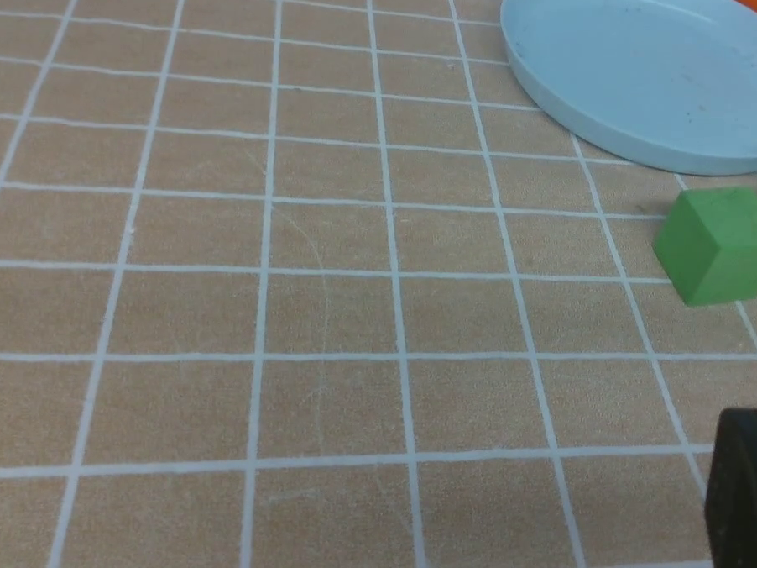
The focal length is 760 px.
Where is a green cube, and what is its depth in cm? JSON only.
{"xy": [719, 244], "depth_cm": 28.4}
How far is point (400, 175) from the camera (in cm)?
32.1
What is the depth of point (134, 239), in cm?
26.7
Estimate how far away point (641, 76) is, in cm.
41.7
